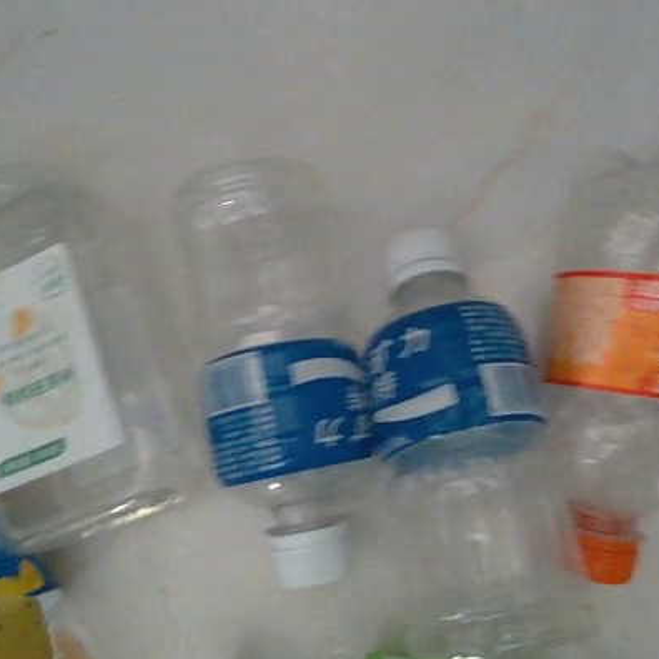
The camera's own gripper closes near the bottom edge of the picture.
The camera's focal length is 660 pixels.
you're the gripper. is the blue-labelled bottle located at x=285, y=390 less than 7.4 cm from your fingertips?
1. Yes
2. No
2
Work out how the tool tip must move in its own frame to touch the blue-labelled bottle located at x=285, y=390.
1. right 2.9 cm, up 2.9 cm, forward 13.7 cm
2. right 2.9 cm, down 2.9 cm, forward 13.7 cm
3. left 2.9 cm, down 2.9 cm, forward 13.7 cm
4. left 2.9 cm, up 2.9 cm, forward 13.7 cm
3
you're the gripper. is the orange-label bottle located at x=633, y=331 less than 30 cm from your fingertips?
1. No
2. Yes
2
